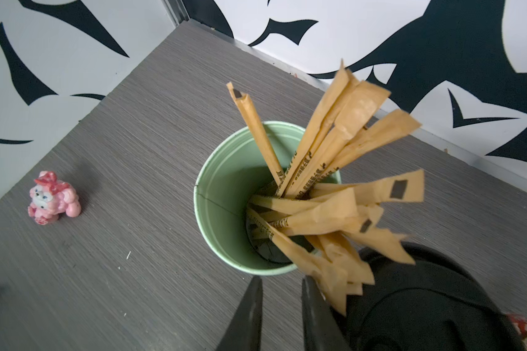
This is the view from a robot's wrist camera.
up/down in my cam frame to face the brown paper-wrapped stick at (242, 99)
up
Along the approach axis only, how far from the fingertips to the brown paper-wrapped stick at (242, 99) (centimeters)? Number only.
8.3
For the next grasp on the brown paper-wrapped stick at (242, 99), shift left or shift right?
left
